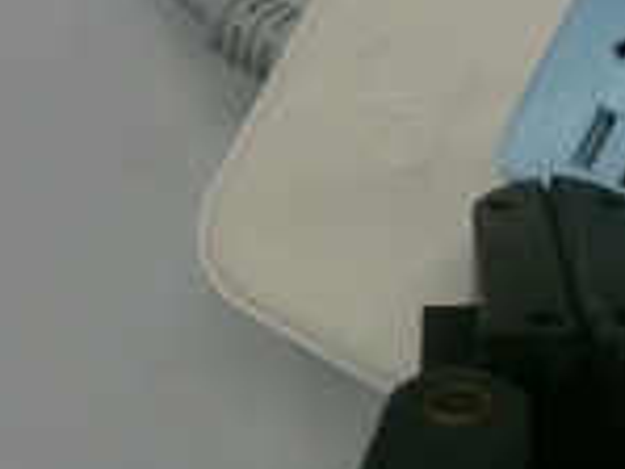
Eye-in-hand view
Q: What depth does the camera see the point at (388, 383) at? Round it. Answer in a sentence.
A: The point at (388, 383) sits 5 inches from the camera.
Q: Quick one: depth of the point at (257, 445)? Round it. Answer in a sentence.
A: The estimated depth of the point at (257, 445) from the camera is 6 inches.
Q: Could you estimate how far the point at (287, 387) is from the camera? Round it. Answer in a sentence.
A: The point at (287, 387) appears at a camera distance of 6 inches.
Q: Camera-to-point at (610, 173) range? Round it. Answer in a sentence.
A: From the look of it, the point at (610, 173) is 4 inches from the camera.
Q: So how far away from us is the point at (501, 136) in this picture? Round it. Answer in a sentence.
A: The camera is separated from the point at (501, 136) by 4 inches.
Q: What's the camera's distance to the point at (601, 249)? Round it. Answer in a sentence.
A: The distance between the camera and the point at (601, 249) comes out to 3 inches.
Q: i need the depth for the point at (509, 416)
Round it. Answer in a sentence.
A: In this image, the depth of the point at (509, 416) is roughly 3 inches.
